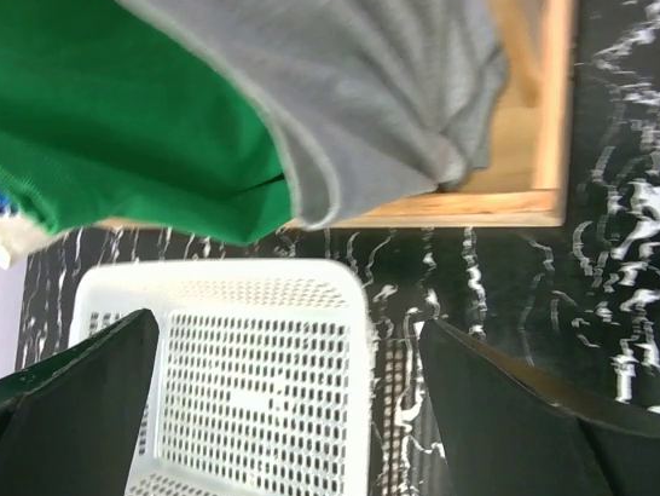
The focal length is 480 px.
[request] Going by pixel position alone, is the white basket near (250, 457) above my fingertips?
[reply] no
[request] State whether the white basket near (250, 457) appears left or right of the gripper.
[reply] left
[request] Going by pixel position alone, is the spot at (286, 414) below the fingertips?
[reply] yes
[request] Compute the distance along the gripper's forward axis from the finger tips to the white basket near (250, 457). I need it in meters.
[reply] approx. 0.081 meters
